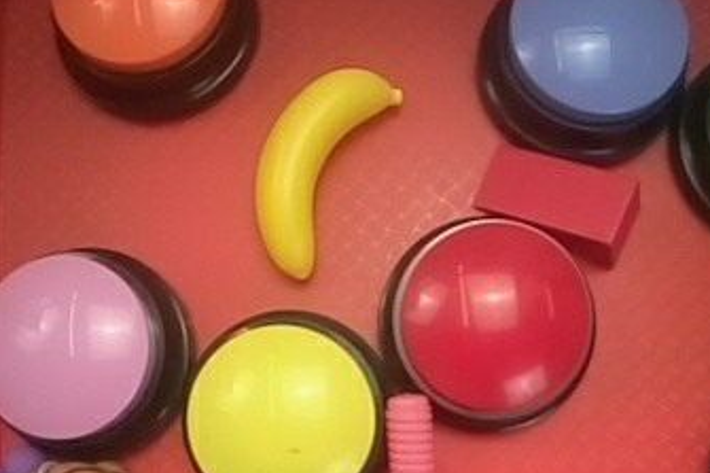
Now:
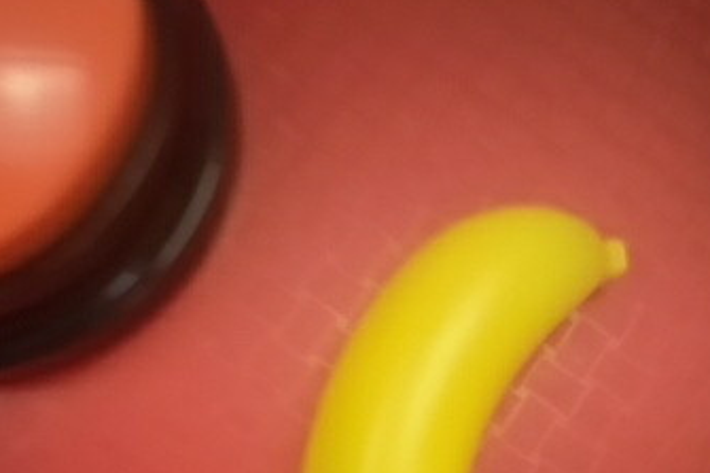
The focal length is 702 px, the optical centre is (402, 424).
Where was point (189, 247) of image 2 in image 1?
[227, 78]
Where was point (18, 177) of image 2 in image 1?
[169, 36]
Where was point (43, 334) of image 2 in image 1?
[166, 103]
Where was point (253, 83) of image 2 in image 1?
[262, 14]
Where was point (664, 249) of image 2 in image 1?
[429, 101]
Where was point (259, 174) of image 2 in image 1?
[260, 53]
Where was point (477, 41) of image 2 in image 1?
[362, 5]
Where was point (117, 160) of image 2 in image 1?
[204, 35]
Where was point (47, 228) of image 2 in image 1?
[177, 56]
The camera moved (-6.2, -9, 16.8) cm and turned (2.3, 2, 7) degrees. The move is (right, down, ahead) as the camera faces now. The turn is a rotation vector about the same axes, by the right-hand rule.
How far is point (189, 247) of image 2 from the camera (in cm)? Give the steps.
In image 1: (227, 78)
Lens distortion: too large to triangulate
Depth by eye ≈ 11.7 cm
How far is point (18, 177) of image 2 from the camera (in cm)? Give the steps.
In image 1: (169, 36)
Lens distortion: too large to triangulate
Depth by eye ≈ 9.1 cm
